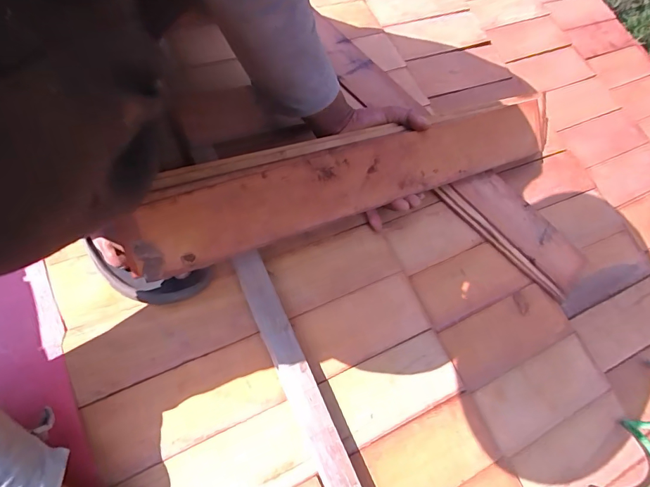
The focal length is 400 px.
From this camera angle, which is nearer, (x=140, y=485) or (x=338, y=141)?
(x=140, y=485)

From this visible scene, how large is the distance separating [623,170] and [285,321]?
27.33 inches

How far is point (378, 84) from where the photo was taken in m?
0.648

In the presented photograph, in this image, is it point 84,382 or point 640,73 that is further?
point 640,73

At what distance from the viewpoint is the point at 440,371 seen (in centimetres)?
50.2

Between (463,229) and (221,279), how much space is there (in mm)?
348

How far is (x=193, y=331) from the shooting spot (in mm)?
455

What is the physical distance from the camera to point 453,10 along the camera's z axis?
0.815m

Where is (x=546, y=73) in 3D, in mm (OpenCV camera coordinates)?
(424, -325, 771)

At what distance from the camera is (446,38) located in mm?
769

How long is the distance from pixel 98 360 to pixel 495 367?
0.474 m

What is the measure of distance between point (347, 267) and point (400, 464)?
0.773 ft

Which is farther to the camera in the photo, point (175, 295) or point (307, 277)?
point (307, 277)

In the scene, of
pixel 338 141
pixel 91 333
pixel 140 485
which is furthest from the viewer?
pixel 338 141

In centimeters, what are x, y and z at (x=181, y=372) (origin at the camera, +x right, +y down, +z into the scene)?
(-15.6, 14.1, 43.9)

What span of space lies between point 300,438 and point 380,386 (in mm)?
108

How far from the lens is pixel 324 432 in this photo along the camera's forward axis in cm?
42.2

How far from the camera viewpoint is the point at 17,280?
43.6cm

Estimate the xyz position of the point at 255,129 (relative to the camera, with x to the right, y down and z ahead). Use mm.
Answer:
(-100, -165, 581)

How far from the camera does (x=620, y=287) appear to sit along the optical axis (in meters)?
0.626

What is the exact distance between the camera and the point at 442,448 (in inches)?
18.46

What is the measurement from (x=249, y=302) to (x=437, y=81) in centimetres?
52.3

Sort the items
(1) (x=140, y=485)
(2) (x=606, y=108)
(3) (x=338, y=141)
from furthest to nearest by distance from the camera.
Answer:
(2) (x=606, y=108)
(3) (x=338, y=141)
(1) (x=140, y=485)
